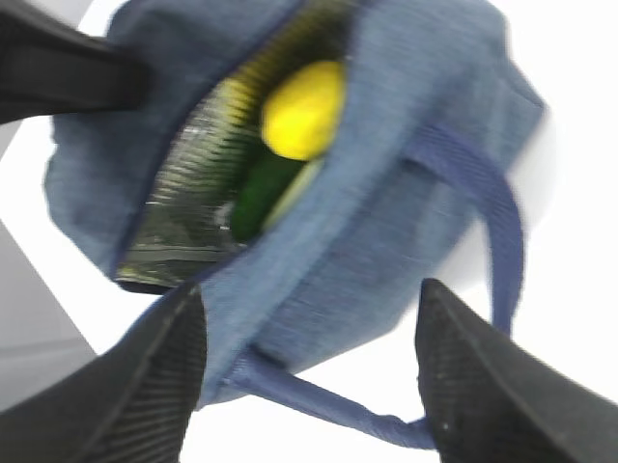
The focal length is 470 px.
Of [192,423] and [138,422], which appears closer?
[138,422]

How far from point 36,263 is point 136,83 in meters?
0.398

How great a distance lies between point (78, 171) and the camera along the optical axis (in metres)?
0.228

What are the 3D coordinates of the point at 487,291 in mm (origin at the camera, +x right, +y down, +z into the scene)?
(113, 50, 307)

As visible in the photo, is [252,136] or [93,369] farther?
[252,136]

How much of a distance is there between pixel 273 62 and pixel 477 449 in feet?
0.801

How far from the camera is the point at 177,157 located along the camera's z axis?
265mm

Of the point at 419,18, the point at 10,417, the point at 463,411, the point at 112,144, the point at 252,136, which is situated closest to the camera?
the point at 10,417

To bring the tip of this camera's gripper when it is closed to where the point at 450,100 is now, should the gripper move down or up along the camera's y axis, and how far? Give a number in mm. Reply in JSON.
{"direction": "up", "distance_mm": 65}

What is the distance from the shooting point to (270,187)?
0.348 meters

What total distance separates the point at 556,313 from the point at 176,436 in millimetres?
259

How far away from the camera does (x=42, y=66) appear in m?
0.196

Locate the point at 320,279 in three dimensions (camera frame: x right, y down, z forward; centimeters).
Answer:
(0.3, 2.5, 17.9)

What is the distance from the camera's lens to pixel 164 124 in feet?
0.796

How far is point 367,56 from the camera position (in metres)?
0.165

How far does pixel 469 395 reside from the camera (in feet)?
0.276

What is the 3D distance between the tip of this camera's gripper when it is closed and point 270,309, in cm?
5.9

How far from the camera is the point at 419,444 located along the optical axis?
200 millimetres

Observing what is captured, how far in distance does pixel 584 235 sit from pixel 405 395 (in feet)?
0.508

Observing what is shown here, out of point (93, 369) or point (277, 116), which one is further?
point (277, 116)

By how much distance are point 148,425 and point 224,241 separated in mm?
287

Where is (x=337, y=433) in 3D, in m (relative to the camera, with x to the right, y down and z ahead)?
(0.019, 0.159, 0.346)

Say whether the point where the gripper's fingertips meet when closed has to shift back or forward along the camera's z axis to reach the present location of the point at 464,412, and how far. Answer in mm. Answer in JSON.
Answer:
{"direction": "back", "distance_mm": 34}

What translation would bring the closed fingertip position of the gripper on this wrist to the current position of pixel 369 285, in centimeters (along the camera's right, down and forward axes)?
(2.4, 0.3, 6.8)

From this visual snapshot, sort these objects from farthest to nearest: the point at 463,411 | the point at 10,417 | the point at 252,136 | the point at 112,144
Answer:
the point at 252,136 → the point at 112,144 → the point at 463,411 → the point at 10,417

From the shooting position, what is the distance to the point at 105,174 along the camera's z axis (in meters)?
0.233

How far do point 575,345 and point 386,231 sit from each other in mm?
178
